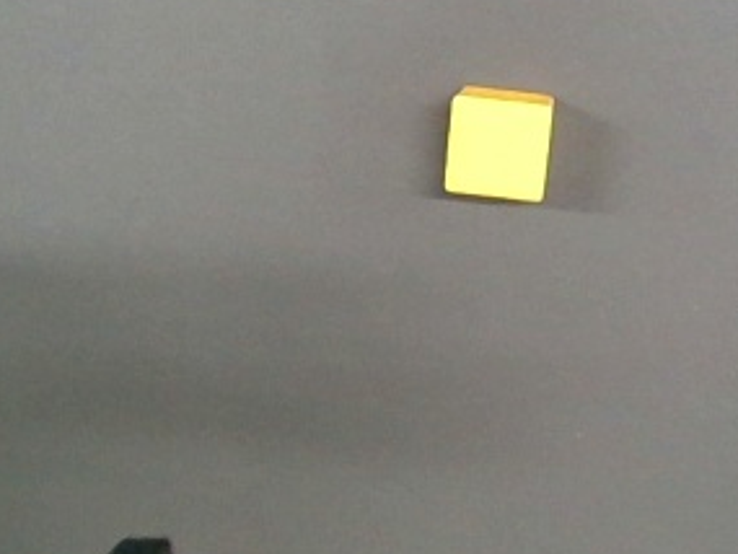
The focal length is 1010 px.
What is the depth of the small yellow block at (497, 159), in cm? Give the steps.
Actual size ≈ 5.4 cm
Endpoints: (493, 198), (504, 92)
Size in the image = √((504 - 493)² + (198 - 92)²) = 107 px
Depth = focal length × actual size / size in the image = 1010 × 5.4 / 107 = 51.0 cm
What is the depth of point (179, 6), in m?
0.547
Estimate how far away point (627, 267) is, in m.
0.566
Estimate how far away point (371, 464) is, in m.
0.595
